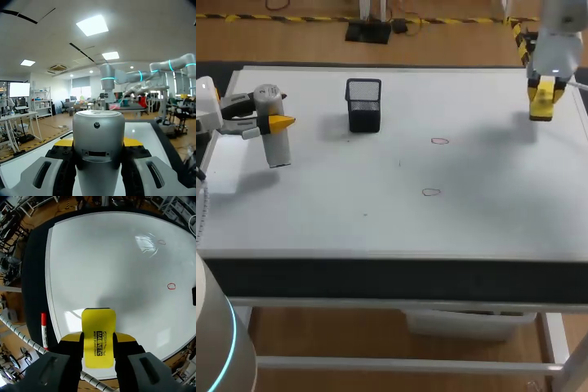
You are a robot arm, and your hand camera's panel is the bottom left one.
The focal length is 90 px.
**Question:** Depth of pixel (146, 278) from the viewer?
A: 380 mm
B: 194 mm
C: 743 mm
D: 1456 mm
**Answer:** B

**Question:** Pixel (36, 261) is further than pixel (127, 339) by how much?
A: 91 mm
B: 60 mm
C: 137 mm
D: 206 mm
**Answer:** C

**Question:** Quick check: how far is pixel (36, 261) from pixel (98, 347)?
A: 572 mm
B: 300 mm
**Answer:** B

